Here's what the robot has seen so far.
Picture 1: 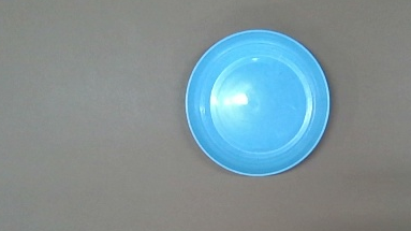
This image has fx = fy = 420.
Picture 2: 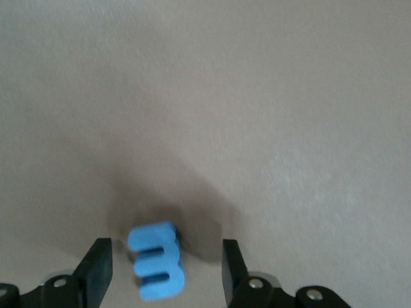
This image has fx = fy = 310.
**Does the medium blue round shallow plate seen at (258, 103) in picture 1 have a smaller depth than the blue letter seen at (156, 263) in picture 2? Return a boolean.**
false

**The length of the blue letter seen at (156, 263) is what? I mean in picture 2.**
37mm

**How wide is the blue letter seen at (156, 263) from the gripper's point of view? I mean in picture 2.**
23mm

